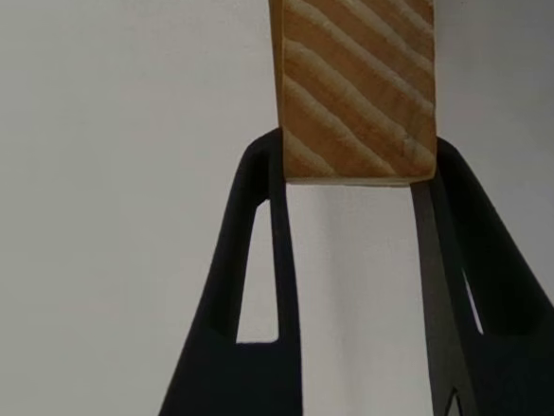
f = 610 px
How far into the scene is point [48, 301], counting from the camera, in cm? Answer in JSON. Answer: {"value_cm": 25.4}
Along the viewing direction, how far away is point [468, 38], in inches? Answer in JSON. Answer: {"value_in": 6.0}
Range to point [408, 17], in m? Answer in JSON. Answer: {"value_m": 0.091}
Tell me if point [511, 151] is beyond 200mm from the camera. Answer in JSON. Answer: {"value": false}
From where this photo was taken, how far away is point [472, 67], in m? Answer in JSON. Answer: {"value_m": 0.156}
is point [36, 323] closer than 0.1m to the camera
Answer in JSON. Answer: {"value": false}
